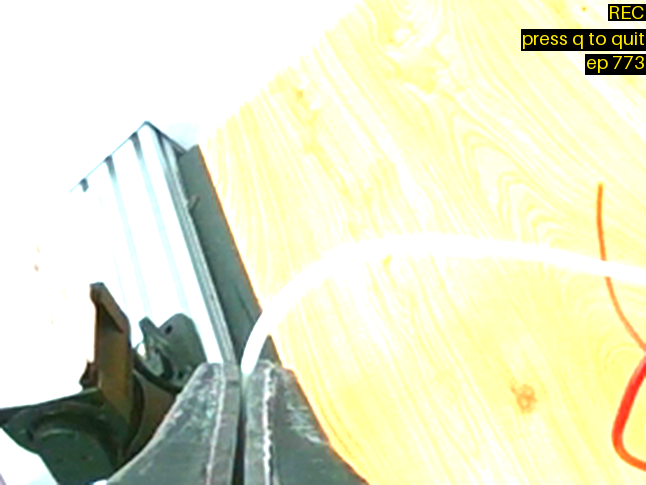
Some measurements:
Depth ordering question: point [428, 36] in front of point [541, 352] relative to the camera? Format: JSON {"value": false}
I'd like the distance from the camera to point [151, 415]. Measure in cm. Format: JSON {"value_cm": 55.2}
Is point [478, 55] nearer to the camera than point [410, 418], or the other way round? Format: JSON {"value": "point [410, 418]"}
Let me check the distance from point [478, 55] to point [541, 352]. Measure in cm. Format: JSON {"value_cm": 20.7}
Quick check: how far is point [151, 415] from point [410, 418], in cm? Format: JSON {"value_cm": 14.1}
